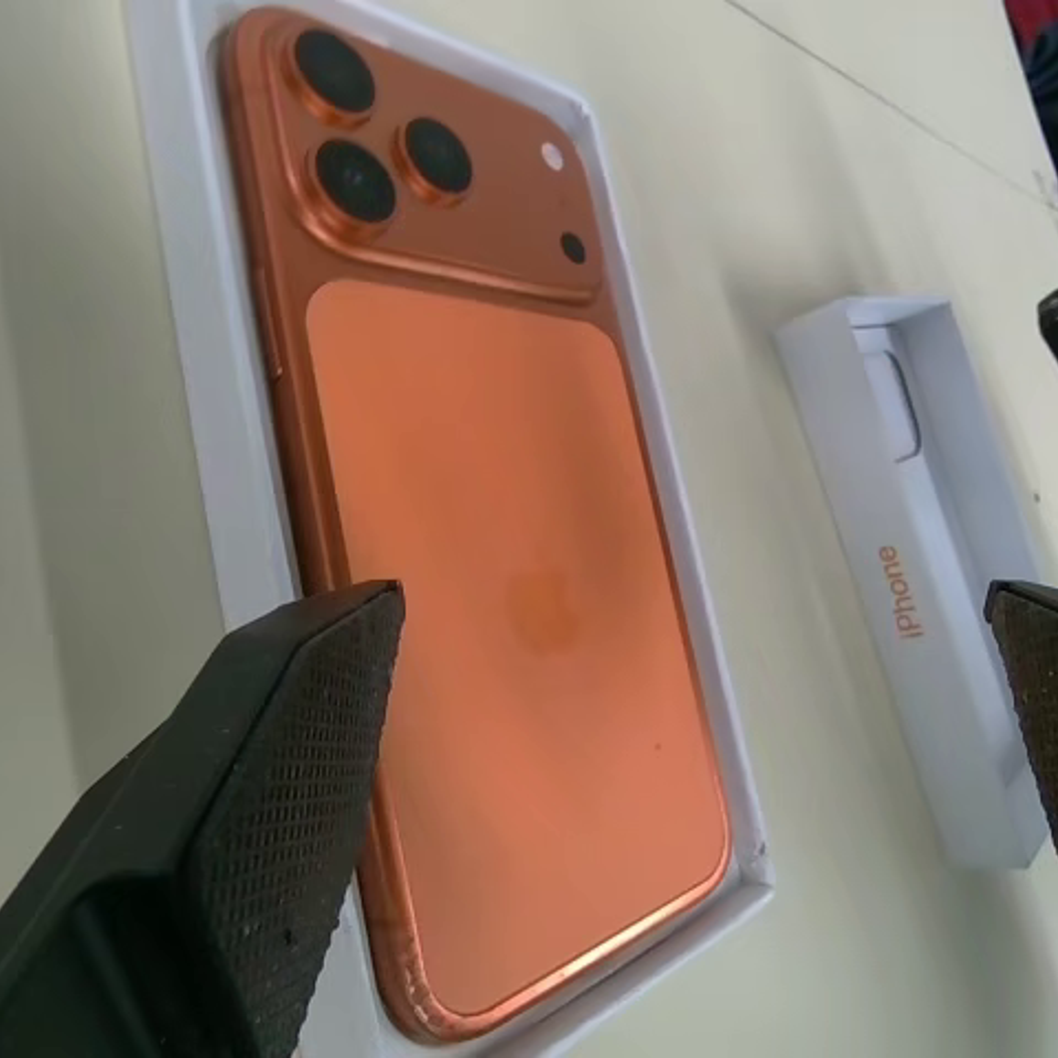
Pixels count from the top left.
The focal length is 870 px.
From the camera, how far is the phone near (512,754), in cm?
Roughly 13.1 cm.
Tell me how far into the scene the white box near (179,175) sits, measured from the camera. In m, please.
The camera is 0.129 m from the white box near (179,175).
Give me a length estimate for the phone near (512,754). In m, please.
Estimated 0.156 m.
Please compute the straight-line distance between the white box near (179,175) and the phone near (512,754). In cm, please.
They're about 10.0 cm apart.
